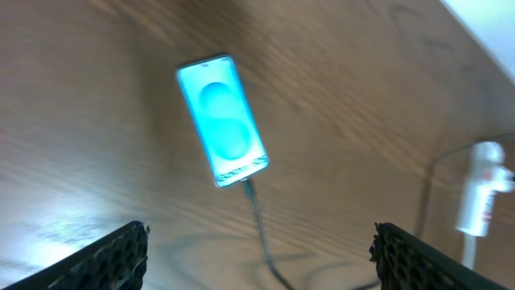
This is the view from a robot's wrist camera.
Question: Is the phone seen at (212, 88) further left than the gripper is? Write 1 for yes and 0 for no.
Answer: 1

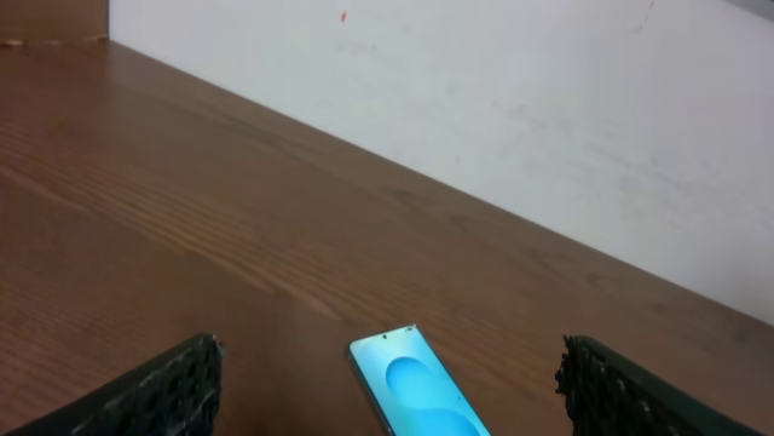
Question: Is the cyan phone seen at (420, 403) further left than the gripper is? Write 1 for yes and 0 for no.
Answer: 0

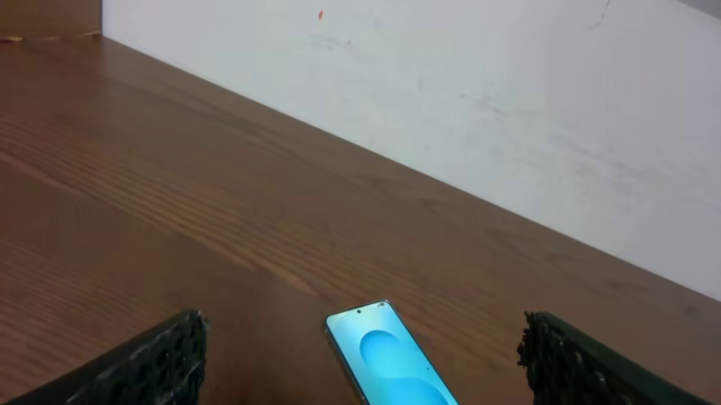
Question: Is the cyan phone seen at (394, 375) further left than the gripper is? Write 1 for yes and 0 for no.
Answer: 0

